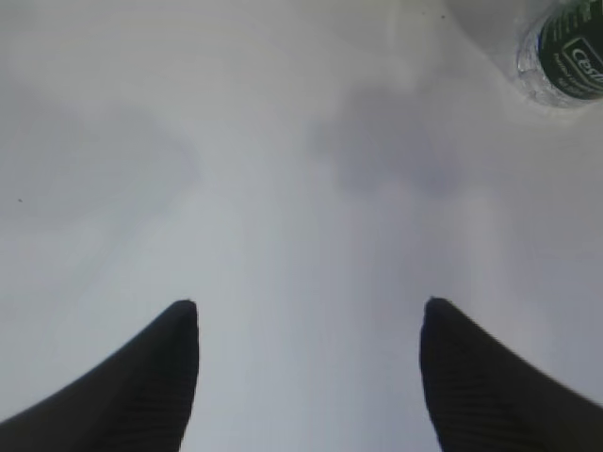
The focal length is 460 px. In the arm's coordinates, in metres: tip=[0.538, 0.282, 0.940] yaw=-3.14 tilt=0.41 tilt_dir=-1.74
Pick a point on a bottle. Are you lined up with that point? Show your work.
Bottle: pixel (565, 52)
Going straight down, the gripper lands at: (286, 271)
Offset right in the picture ≈ 0.145 m
Offset up in the picture ≈ 0.122 m
Picture right, in the arm's axes = (cos(yaw), sin(yaw)) = (cos(-3.14), sin(-3.14)) = (-1.000, -0.002)
Picture up, in the arm's axes = (-sin(yaw), cos(yaw)) = (0.002, -1.000)
Move = offset right × picture right + offset up × picture up = 0.145 × (-1.000, -0.002) + 0.122 × (0.002, -1.000) = (-0.145, -0.122) m
Target = tip + move = (0.538, 0.282) + (-0.145, -0.122) = (0.393, 0.160) m
Distance to move = √((-0.145)² + (-0.122)²) = 0.189 m
Lined up (within 0.02 m)? 0.189 ≥ 0.02, so no
